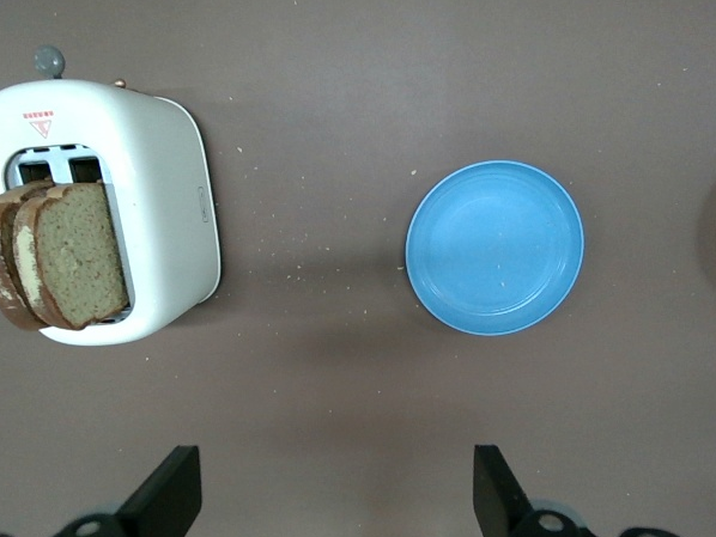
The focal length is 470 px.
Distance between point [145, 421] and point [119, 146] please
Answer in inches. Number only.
15.4
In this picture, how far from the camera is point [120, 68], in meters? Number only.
0.512
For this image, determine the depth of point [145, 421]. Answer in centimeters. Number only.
60.9
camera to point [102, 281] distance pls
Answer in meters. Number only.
0.380
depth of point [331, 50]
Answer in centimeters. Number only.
50.0
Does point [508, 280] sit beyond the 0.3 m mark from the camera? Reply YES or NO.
YES
